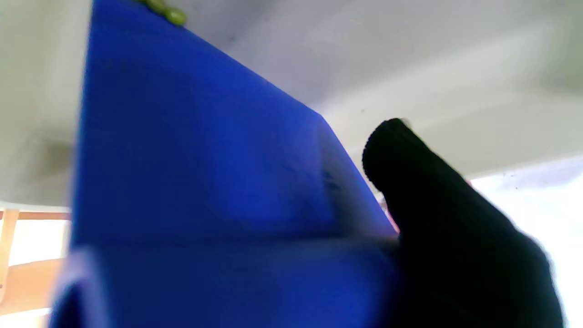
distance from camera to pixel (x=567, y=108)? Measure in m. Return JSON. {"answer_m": 0.130}
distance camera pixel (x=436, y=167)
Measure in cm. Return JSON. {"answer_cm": 6.8}
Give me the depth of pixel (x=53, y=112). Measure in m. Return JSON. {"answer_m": 0.125}
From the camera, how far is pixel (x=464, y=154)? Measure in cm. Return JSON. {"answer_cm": 15.1}
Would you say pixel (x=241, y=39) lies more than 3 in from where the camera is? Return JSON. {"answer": true}
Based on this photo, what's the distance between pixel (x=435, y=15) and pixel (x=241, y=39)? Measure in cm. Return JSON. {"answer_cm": 7.0}
